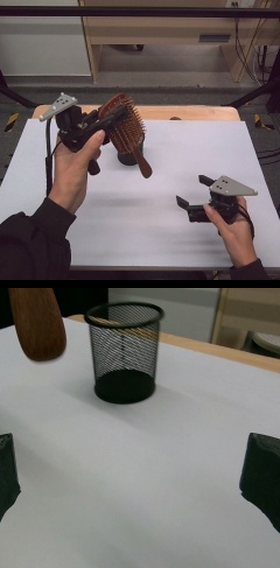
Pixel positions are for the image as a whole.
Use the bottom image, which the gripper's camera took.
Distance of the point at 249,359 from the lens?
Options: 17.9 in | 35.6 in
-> 17.9 in
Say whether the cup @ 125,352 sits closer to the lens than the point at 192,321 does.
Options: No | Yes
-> Yes
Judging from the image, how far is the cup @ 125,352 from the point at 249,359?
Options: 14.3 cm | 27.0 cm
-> 27.0 cm
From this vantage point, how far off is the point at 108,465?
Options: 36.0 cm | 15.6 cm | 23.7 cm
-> 23.7 cm
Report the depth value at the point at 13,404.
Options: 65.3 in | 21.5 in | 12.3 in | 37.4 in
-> 12.3 in
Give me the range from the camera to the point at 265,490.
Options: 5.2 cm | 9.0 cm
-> 9.0 cm
